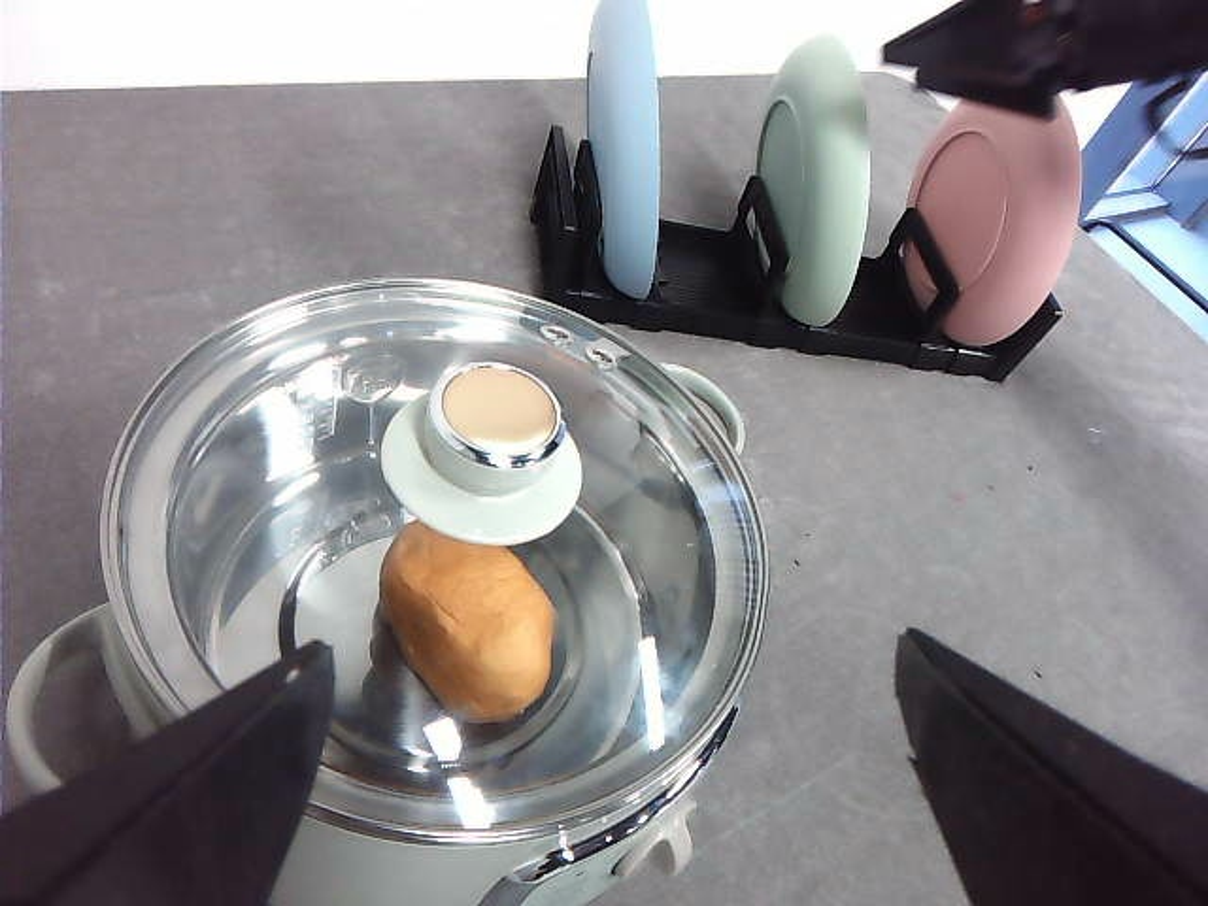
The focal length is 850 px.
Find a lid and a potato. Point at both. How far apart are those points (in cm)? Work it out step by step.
Lid: at (253, 514), depth ~ 37.0 cm
Potato: at (467, 612), depth ~ 34.4 cm
Difference in the image plane ~ 10.3 cm
Depth difference = 37.0 - 34.4 = 2.6 cm
Straight-line distance = sqrt(difference in the image plane**2 + depth difference**2) = sqrt(10.3**2 + 2.6**2) = 10.6 cm
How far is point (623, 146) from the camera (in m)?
0.506
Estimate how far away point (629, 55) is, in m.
0.487
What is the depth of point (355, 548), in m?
0.419
